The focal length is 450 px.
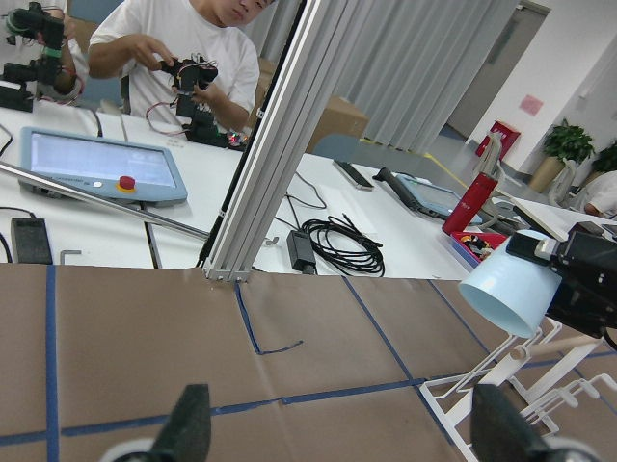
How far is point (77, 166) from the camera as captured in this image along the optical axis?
0.854 meters

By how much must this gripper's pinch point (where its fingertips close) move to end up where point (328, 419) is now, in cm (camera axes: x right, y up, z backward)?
(1.0, -18.0, -40.9)

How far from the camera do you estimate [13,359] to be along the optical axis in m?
0.459

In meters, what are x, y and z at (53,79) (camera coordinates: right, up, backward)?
(-0.583, 0.348, -1.010)

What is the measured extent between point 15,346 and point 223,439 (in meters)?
0.241

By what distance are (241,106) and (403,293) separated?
41.63 inches

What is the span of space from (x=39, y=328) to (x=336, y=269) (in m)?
0.620

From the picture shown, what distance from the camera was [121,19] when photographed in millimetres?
1418

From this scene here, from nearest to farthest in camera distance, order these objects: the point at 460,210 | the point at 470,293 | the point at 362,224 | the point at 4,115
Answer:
1. the point at 470,293
2. the point at 4,115
3. the point at 362,224
4. the point at 460,210

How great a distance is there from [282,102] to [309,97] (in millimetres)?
35

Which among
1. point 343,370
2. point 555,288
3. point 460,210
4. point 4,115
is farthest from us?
point 460,210

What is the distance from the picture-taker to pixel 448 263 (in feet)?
4.186

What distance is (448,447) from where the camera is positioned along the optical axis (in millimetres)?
619

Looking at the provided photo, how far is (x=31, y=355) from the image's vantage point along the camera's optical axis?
471 mm

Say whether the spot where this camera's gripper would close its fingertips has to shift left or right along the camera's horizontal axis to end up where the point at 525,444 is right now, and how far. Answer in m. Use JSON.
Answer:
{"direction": "right", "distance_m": 0.042}

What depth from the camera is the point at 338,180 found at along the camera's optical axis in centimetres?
143.6

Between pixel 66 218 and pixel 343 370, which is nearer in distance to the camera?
pixel 343 370

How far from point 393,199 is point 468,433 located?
93.9 cm

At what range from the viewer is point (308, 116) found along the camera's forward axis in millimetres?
556

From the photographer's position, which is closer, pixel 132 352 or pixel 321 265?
pixel 132 352

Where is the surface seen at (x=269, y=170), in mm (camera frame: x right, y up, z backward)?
(-54, 81, -584)

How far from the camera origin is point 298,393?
0.581 m

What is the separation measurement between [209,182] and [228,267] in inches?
18.16

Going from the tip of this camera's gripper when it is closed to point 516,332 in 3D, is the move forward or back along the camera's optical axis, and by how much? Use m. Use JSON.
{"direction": "forward", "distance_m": 0.300}

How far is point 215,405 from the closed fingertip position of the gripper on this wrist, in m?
0.403

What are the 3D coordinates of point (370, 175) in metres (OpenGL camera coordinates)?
(0.213, 0.204, -1.593)

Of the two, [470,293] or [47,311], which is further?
[47,311]
